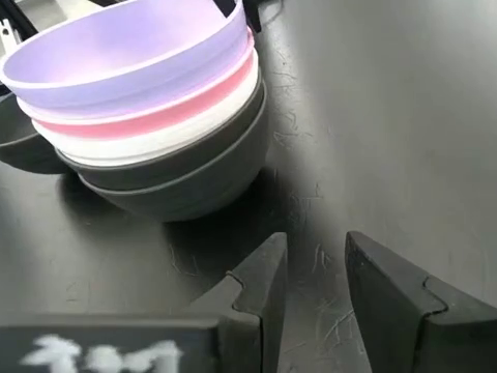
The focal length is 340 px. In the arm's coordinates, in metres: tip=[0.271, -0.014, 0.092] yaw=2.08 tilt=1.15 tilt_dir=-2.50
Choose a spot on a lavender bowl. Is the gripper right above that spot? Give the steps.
Lavender bowl: at (121, 60)
Going straight down, the gripper lands at: (356, 350)
Offset right in the picture ≈ -0.138 m
Offset up in the picture ≈ 0.184 m
Picture right, in the arm's axes = (cos(yaw), sin(yaw)) = (cos(2.08), sin(2.08)) = (-0.487, 0.873)
Picture up, in the arm's axes = (-sin(yaw), cos(yaw)) = (-0.873, -0.487)
Move = offset right × picture right + offset up × picture up = -0.138 × (-0.487, 0.873) + 0.184 × (-0.873, -0.487) = (-0.093, -0.210) m
New position = tip + move = (0.271, -0.014) + (-0.093, -0.210) = (0.178, -0.224) m
Length of the move = √((-0.093)² + (-0.210)²) = 0.230 m
Lined up (within 0.02 m)? 0.230 ≥ 0.02, so no
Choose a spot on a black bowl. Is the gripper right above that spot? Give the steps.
Black bowl: at (13, 148)
Going straight down, the gripper lands at: (356, 350)
Offset right in the picture ≈ -0.263 m
Offset up in the picture ≈ 0.162 m
Picture right, in the arm's axes = (cos(yaw), sin(yaw)) = (cos(2.08), sin(2.08)) = (-0.487, 0.873)
Picture up, in the arm's axes = (-sin(yaw), cos(yaw)) = (-0.873, -0.487)
Move = offset right × picture right + offset up × picture up = -0.263 × (-0.487, 0.873) + 0.162 × (-0.873, -0.487) = (-0.013, -0.308) m
New position = tip + move = (0.271, -0.014) + (-0.013, -0.308) = (0.258, -0.322) m
Length of the move = √((-0.013)² + (-0.308)²) = 0.308 m
Lined up (within 0.02 m)? 0.308 ≥ 0.02, so no
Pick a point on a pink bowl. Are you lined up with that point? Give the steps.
Pink bowl: at (138, 123)
Going straight down, the gripper lands at: (356, 350)
Offset right in the picture ≈ -0.084 m
Offset up in the picture ≈ 0.078 m
Picture right, in the arm's axes = (cos(yaw), sin(yaw)) = (cos(2.08), sin(2.08)) = (-0.487, 0.873)
Picture up, in the arm's axes = (-sin(yaw), cos(yaw)) = (-0.873, -0.487)
Move = offset right × picture right + offset up × picture up = -0.084 × (-0.487, 0.873) + 0.078 × (-0.873, -0.487) = (-0.027, -0.111) m
New position = tip + move = (0.271, -0.014) + (-0.027, -0.111) = (0.244, -0.125) m
Length of the move = √((-0.027)² + (-0.111)²) = 0.114 m
Lined up (within 0.02 m)? 0.114 ≥ 0.02, so no
